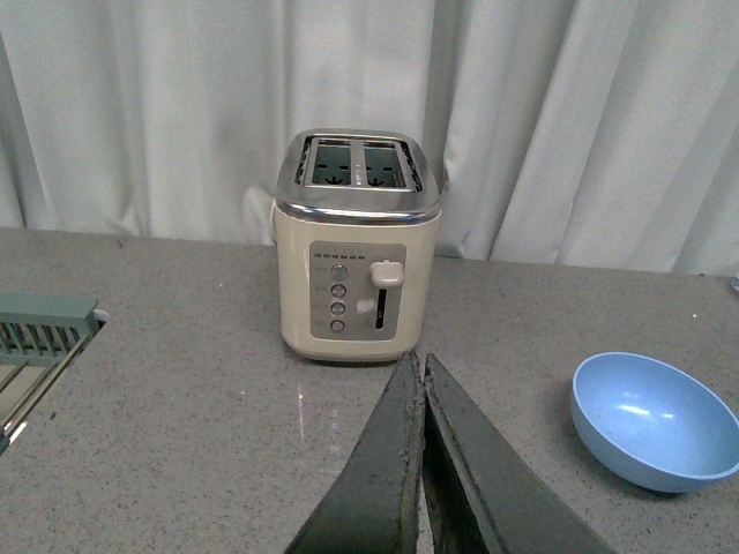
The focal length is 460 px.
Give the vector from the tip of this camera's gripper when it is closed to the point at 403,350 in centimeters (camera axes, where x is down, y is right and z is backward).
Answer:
(5.0, 2.5, -37.5)

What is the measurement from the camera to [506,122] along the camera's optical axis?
595 mm

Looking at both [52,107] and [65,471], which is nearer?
[65,471]

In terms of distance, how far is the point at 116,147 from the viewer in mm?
636

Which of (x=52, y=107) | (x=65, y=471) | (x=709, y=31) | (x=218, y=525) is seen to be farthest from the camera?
(x=52, y=107)

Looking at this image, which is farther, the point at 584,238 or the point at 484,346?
the point at 584,238

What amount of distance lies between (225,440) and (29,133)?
50.9cm

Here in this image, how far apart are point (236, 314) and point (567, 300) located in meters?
0.441

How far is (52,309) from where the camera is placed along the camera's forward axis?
0.539 metres

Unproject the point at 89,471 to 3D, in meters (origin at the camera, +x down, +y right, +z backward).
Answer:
(0.152, -0.227, -0.370)

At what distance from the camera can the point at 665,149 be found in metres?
0.600

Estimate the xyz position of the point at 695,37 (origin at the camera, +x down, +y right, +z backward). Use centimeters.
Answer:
(-28.7, 38.1, -53.3)

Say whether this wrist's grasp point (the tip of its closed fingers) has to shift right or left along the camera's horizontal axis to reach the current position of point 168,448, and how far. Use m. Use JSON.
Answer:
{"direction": "left", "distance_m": 0.183}

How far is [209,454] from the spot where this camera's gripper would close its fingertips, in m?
0.347

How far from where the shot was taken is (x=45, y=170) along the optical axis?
636 mm

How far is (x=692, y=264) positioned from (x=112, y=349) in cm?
81.9

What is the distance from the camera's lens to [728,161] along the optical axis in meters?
0.624

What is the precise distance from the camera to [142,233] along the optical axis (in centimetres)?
71.0

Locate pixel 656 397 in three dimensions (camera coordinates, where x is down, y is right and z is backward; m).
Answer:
(0.111, 0.279, -0.444)

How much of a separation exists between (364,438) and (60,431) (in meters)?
0.440

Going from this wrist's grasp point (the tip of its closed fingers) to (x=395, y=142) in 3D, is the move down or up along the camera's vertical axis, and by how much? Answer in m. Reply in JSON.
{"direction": "up", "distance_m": 0.187}

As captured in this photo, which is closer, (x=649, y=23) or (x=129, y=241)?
(x=649, y=23)

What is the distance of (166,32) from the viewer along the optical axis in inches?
21.51

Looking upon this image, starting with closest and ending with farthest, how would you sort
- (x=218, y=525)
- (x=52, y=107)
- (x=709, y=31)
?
(x=218, y=525), (x=709, y=31), (x=52, y=107)

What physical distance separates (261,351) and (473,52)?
418 mm

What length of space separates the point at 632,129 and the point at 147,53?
24.38 inches

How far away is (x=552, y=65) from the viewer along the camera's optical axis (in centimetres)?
56.1
